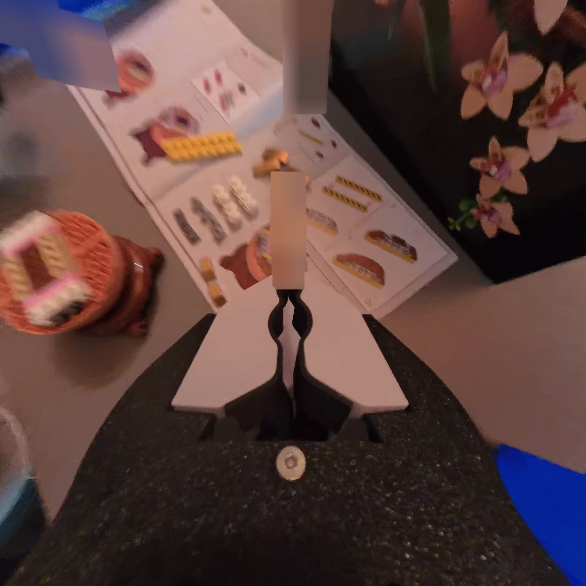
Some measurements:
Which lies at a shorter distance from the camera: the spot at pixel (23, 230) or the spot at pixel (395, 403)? The spot at pixel (395, 403).
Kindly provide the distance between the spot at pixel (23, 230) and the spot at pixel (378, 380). 0.217 m.
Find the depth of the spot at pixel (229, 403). 0.064 m.
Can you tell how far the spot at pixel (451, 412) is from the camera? 0.062 m.
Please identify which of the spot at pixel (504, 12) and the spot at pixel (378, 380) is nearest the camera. The spot at pixel (378, 380).
